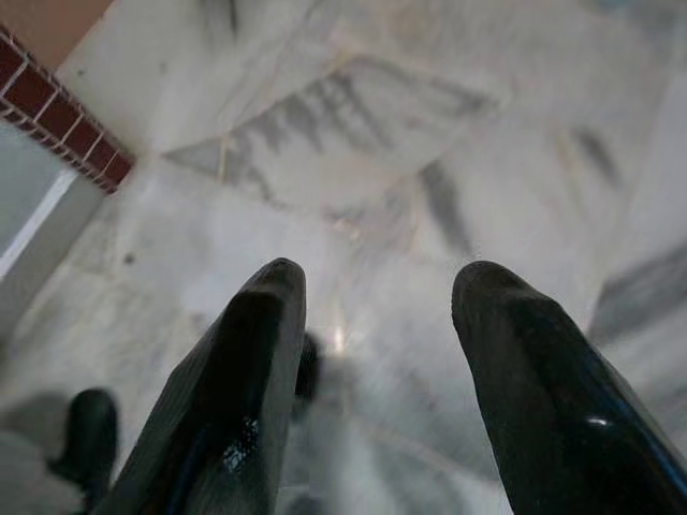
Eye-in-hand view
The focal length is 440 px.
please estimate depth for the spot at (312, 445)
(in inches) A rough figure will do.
approx. 24in
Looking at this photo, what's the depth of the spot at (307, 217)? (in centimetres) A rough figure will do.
approx. 70cm
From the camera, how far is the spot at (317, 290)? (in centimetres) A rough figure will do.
approx. 67cm
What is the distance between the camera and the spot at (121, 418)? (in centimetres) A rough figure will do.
approx. 63cm
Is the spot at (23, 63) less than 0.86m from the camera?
yes
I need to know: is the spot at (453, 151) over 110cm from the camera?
no
